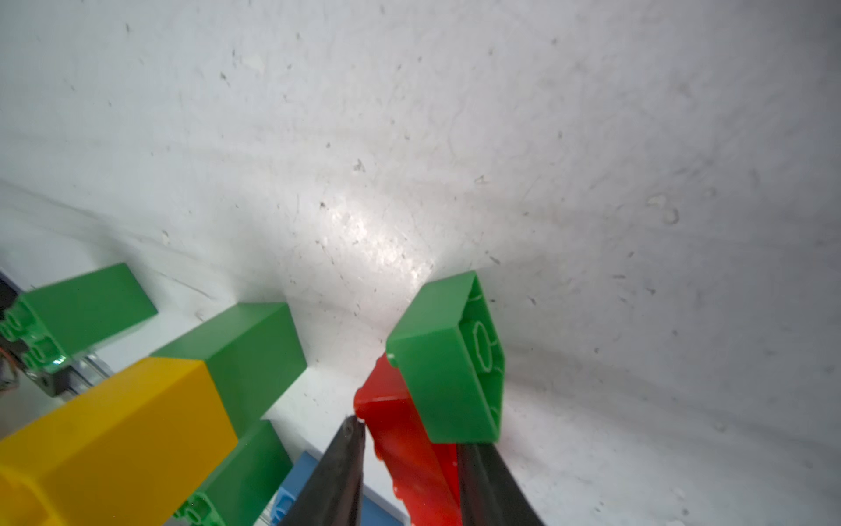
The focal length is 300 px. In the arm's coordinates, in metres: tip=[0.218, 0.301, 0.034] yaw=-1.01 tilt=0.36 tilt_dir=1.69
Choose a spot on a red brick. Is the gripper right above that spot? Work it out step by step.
Red brick: at (401, 456)
Going straight down, the gripper lands at: (411, 431)
Offset right in the picture ~ 0.001 m
Offset up in the picture ~ 0.001 m
Picture right, in the arm's axes = (cos(yaw), sin(yaw)) = (cos(-1.01), sin(-1.01)) = (0.532, -0.847)
Picture up, in the arm's axes = (-sin(yaw), cos(yaw)) = (0.847, 0.532)
Move = offset right * picture right + offset up * picture up = 0.001 * (0.532, -0.847) + 0.001 * (0.847, 0.532) = (0.001, 0.000) m
Target = tip + move = (0.218, 0.301) + (0.001, 0.000) = (0.219, 0.301) m
Distance to move = sqrt(0.001**2 + 0.000**2) = 0.001 m
Lined up (within 0.02 m)? 0.001 < 0.02, so yes
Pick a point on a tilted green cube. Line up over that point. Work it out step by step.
Tilted green cube: at (443, 364)
Going straight down, the gripper lands at: (411, 431)
Offset right in the picture ~ 0.013 m
Offset up in the picture ~ 0.036 m
Picture right, in the arm's axes = (cos(yaw), sin(yaw)) = (cos(-1.01), sin(-1.01)) = (0.532, -0.847)
Picture up, in the arm's axes = (-sin(yaw), cos(yaw)) = (0.847, 0.532)
Move = offset right * picture right + offset up * picture up = 0.013 * (0.532, -0.847) + 0.036 * (0.847, 0.532) = (0.037, 0.008) m
Target = tip + move = (0.218, 0.301) + (0.037, 0.008) = (0.255, 0.309) m
Distance to move = sqrt(0.037**2 + 0.008**2) = 0.038 m
Lined up before moving (within 0.02 m)? 0.038 >= 0.02, so no
